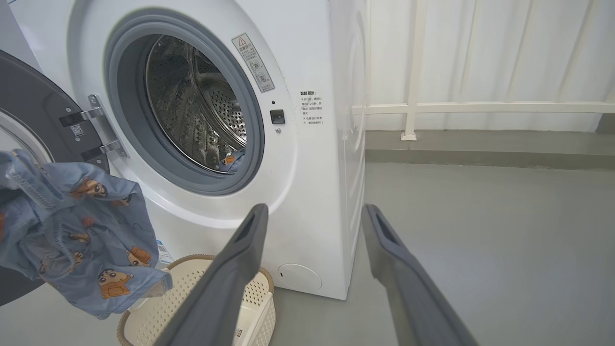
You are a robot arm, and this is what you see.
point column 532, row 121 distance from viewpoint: 97 cm.
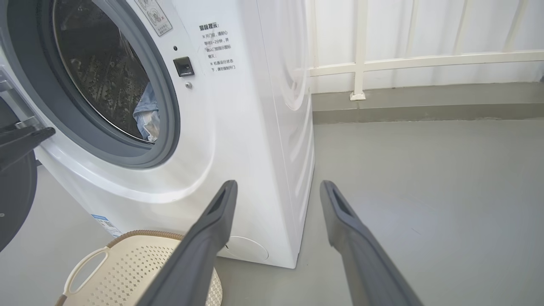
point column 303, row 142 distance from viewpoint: 48 cm.
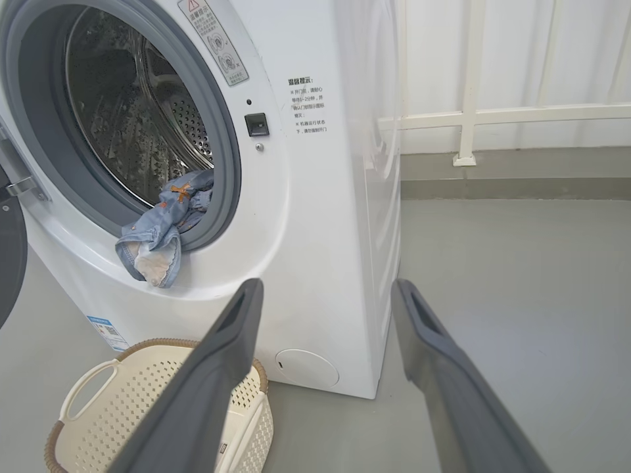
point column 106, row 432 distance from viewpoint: 48 cm.
